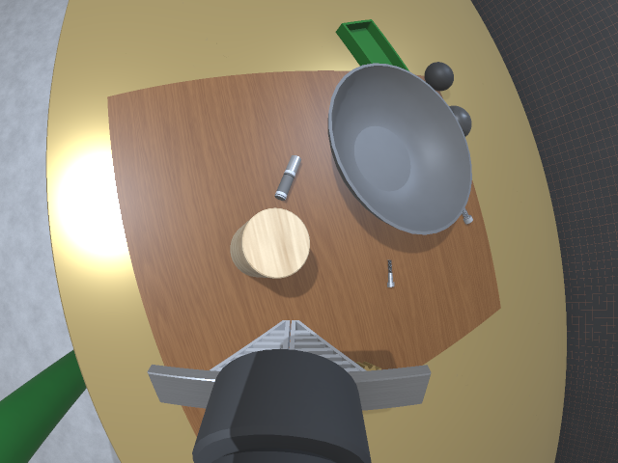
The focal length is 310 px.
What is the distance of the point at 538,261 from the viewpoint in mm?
449

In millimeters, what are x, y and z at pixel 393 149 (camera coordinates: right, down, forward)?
(97, -95, 336)

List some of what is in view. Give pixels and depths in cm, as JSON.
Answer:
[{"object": "battery", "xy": [288, 177], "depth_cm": 27.6}, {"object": "cylinder", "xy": [270, 244], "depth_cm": 20.6}, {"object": "bowl", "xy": [400, 149], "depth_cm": 34.0}, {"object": "tray", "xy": [369, 42], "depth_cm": 35.2}, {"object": "bolt", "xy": [390, 275], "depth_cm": 30.9}, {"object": "ball", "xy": [439, 76], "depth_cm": 35.1}]

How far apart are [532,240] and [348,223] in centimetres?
38.5

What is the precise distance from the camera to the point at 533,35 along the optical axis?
426 mm

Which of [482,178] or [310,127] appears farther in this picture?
[482,178]

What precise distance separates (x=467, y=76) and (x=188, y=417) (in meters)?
0.61

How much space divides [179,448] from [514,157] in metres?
0.63

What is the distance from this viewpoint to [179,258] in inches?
9.50

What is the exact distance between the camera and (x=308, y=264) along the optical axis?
0.931ft

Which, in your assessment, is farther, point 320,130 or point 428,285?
point 428,285

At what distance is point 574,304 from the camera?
0.47 metres

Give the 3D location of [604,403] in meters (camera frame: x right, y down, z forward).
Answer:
(0.653, 0.380, 0.375)

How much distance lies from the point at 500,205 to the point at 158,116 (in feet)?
1.55

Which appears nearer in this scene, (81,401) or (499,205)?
(499,205)

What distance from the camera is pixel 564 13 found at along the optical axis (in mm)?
341

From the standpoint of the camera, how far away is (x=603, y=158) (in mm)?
373

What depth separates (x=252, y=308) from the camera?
25.9 cm
